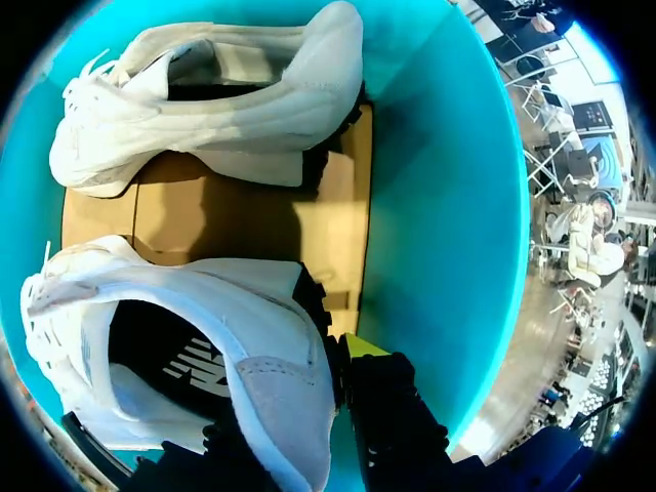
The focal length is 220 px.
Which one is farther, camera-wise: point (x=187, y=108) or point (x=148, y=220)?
point (x=148, y=220)

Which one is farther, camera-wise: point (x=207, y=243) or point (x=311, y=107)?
point (x=207, y=243)

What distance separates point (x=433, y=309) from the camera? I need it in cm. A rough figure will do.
10 centimeters

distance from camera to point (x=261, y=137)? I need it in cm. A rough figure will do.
10 centimeters

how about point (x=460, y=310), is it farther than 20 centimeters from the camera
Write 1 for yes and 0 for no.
0

